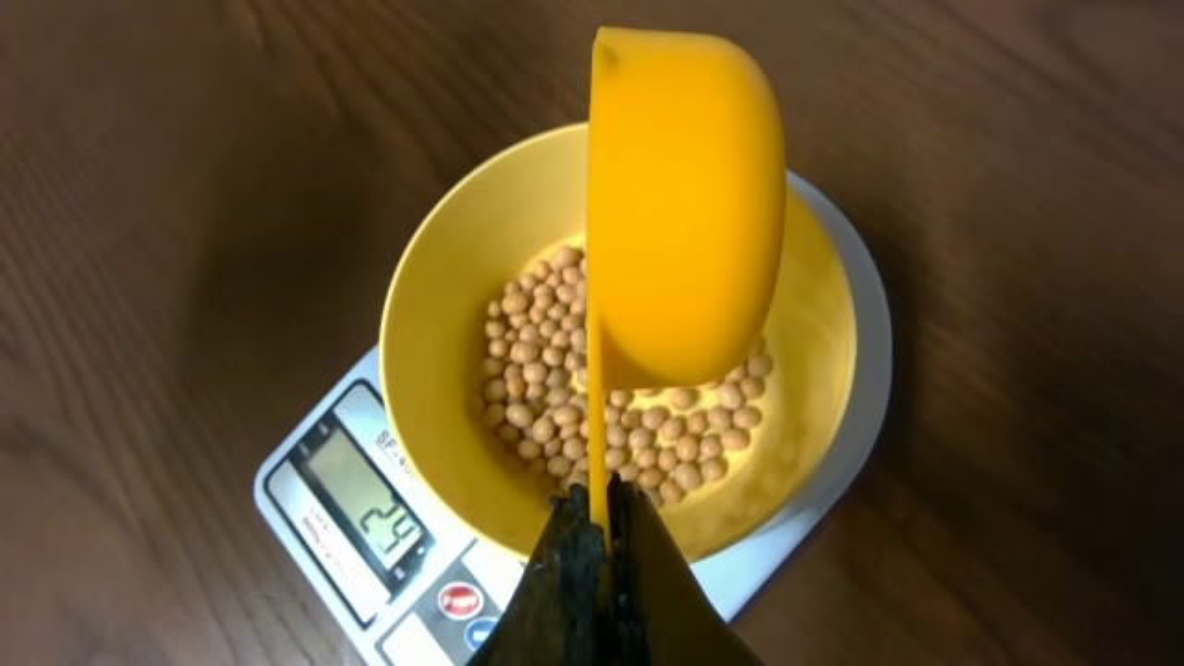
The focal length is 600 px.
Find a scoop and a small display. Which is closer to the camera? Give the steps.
Scoop: pixel (648, 252), depth ≈ 9.6 cm
Small display: pixel (380, 518), depth ≈ 20.6 cm
Comparison: 9.6 < 20.6
Closer to the camera: scoop
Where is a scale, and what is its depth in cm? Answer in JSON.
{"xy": [413, 581], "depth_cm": 19.8}
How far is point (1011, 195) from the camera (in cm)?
23.4
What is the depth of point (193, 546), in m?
0.231
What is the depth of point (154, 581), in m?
0.228
